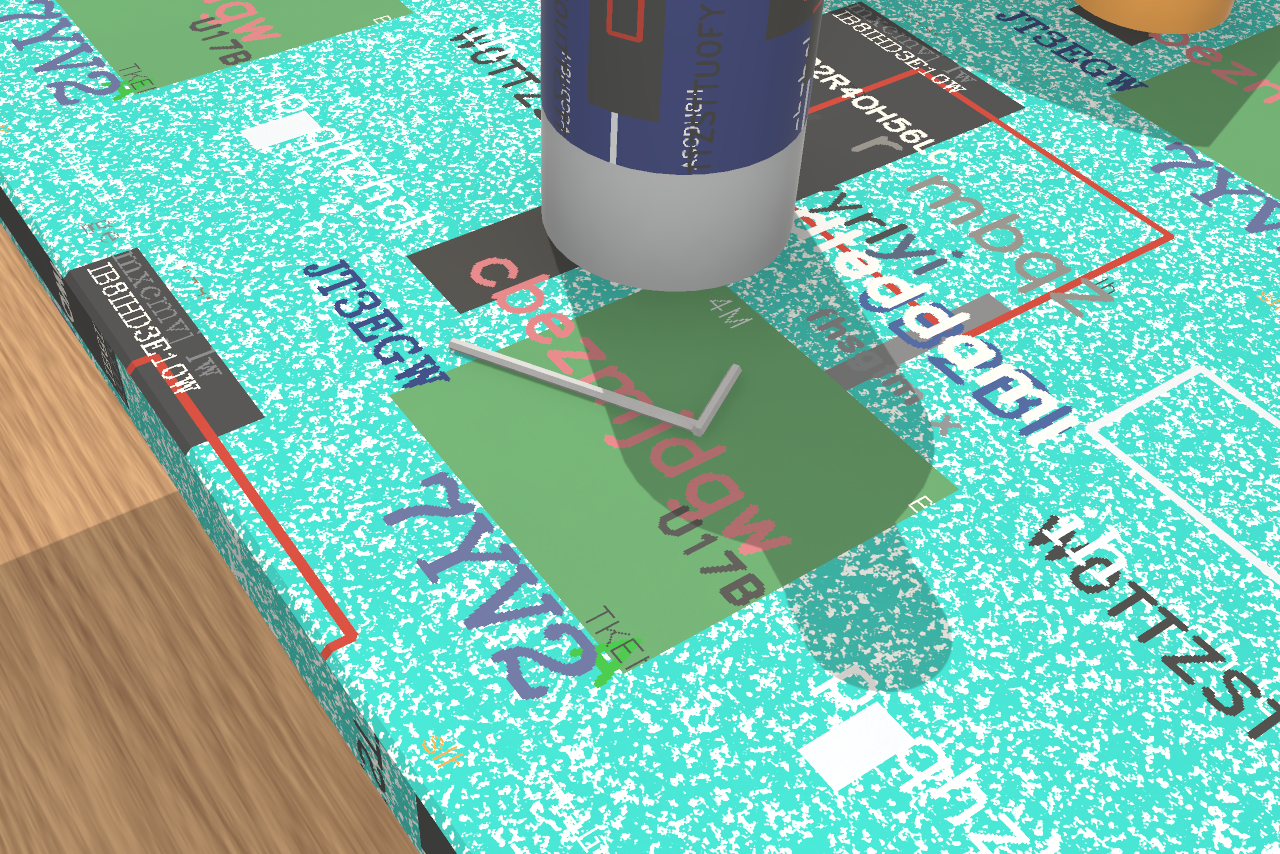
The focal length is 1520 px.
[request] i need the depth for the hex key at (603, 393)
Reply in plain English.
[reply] Roughly 39.6 centimetres.
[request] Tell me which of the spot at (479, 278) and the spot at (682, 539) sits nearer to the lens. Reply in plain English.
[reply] The spot at (682, 539) is nearer.
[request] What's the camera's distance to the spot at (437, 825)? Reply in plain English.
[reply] 30.9 centimetres.
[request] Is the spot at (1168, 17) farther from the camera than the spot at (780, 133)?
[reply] yes
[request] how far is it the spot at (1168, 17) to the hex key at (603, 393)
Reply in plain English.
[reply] The distance is about 28.5 centimetres.
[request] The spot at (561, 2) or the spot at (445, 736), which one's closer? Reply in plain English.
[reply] The spot at (445, 736), by the look of it.
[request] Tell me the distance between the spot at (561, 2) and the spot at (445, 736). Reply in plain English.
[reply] Around 18.7 centimetres.
